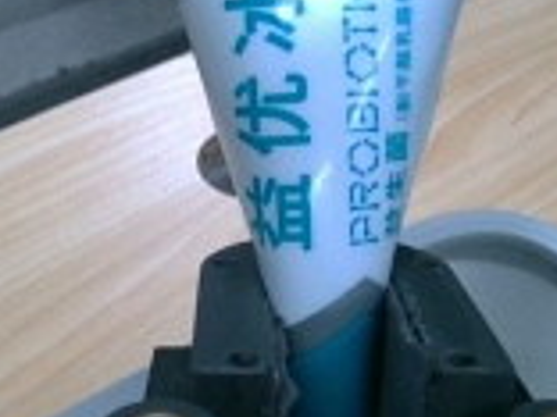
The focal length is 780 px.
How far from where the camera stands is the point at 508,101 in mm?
365

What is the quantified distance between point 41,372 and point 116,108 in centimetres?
14.3

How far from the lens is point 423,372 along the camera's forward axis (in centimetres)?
7.7

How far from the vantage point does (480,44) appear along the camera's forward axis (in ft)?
1.312

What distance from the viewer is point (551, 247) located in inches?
5.50

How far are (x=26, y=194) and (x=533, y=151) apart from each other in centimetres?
21.2

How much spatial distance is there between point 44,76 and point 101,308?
1207 millimetres

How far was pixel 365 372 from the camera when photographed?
9.0 cm

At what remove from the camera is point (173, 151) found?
1.083 ft

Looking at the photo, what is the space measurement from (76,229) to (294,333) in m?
0.220

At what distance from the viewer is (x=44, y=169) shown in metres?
0.318

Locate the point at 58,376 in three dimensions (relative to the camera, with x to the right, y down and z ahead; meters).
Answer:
(-0.072, 0.055, 0.246)

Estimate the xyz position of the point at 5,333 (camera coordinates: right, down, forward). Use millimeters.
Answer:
(-93, 43, 257)

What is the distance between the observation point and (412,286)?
0.302 ft

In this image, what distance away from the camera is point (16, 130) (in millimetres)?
336

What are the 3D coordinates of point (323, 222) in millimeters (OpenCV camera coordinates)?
(5, 2, 84)

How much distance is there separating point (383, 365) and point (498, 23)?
358mm
